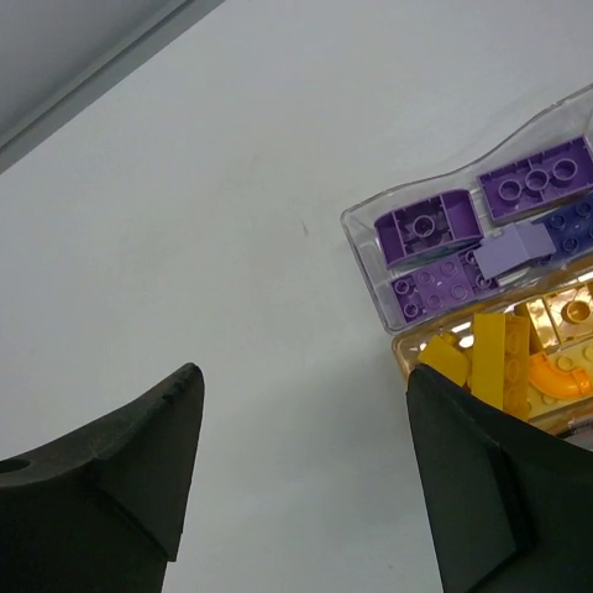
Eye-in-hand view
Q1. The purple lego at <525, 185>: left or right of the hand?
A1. Right

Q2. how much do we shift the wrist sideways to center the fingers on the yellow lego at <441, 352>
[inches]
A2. 3.2 inches to the right

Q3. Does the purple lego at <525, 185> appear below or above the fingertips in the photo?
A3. Above

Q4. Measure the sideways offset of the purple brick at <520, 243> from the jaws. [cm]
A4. 11.8 centimetres to the right

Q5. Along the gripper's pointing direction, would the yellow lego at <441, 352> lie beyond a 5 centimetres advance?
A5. Yes

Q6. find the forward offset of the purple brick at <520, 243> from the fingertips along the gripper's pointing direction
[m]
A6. Roughly 0.118 metres

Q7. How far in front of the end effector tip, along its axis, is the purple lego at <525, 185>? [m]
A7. Roughly 0.166 metres

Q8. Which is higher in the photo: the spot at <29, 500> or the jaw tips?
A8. The jaw tips

